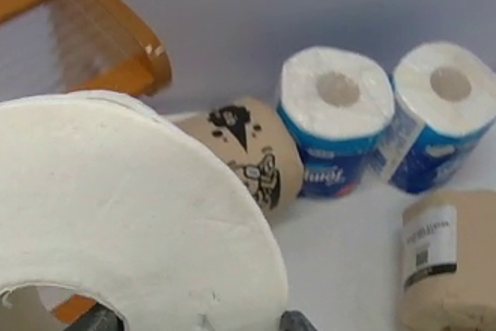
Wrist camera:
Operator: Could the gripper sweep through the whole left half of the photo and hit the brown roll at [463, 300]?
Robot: no
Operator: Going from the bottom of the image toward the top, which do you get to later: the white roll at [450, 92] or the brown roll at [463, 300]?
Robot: the white roll
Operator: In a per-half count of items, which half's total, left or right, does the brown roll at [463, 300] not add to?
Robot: left
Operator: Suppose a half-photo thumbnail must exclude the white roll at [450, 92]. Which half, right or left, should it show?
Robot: left
